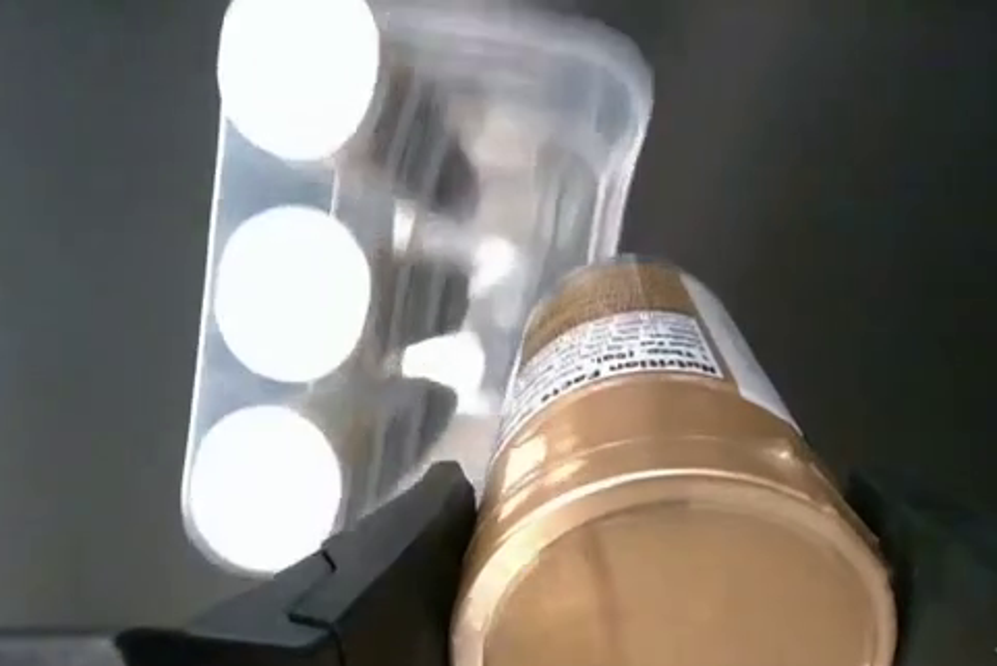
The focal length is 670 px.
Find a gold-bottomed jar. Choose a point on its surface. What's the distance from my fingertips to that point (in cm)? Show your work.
Where the fingertips would meet: pixel (657, 498), depth ≈ 11.0 cm
Gold-bottomed jar: pixel (678, 619), depth ≈ 8.8 cm
Ahead = object depth - fingertip depth = 8.8 - 11.0 = -2.2 cm
Right of the fingertips ≈ 0.1 cm
Down from the fingertips ≈ 1.2 cm
Total distance = sqrt(ahead^2 + right^2 + down^2) = sqrt((-2.2)^2 + 0.1^2 + 1.2^2) = 2.5 cm
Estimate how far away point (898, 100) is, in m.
0.304
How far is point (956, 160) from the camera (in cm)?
30.8
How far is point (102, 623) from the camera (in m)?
0.323
